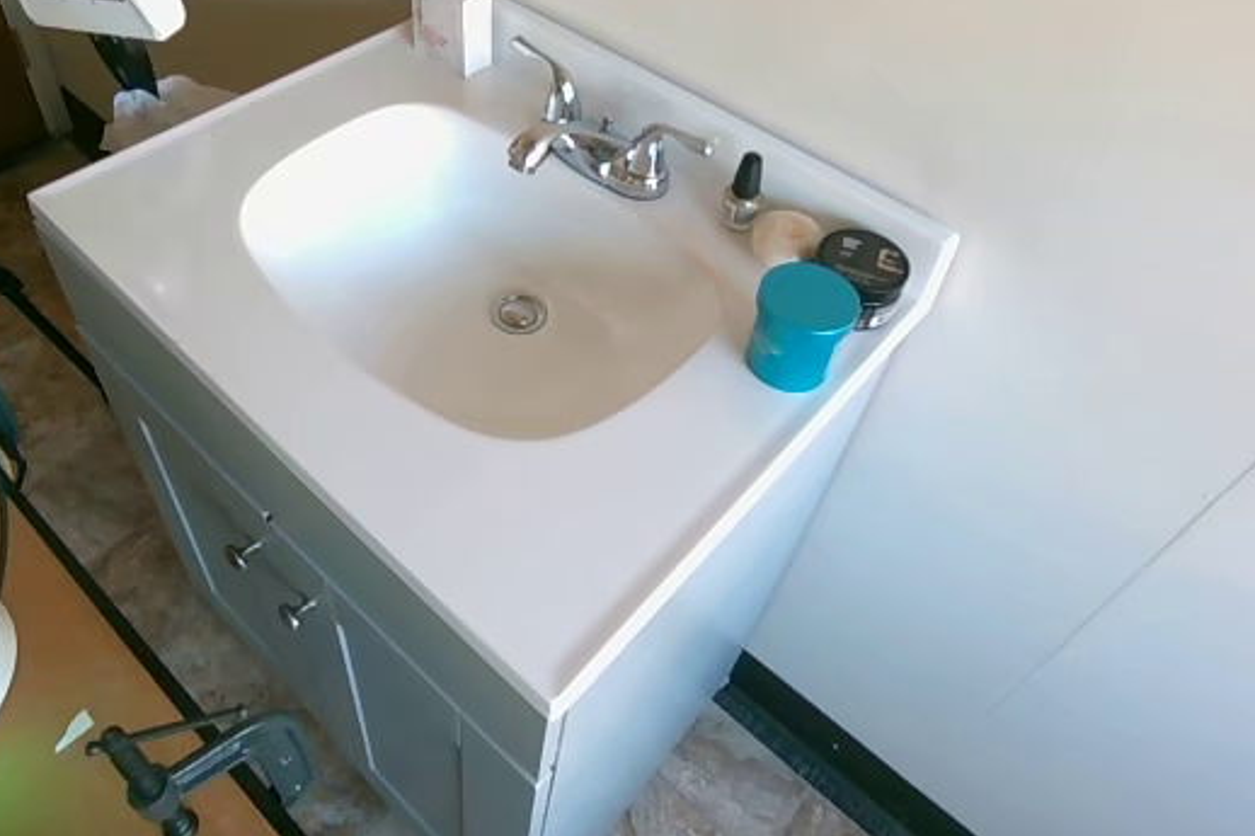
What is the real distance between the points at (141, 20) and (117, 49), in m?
0.082
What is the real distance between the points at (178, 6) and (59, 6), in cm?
13.6
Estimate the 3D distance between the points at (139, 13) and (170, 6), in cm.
2.8
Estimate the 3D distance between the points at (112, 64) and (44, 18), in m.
0.077
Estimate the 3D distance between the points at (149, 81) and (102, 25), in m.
0.078
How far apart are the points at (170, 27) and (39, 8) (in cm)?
16.8
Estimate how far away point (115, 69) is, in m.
0.961
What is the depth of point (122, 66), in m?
0.951
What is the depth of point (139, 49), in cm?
94.6
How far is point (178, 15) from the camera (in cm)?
88.1
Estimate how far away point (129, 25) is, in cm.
88.5
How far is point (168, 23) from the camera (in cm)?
87.4
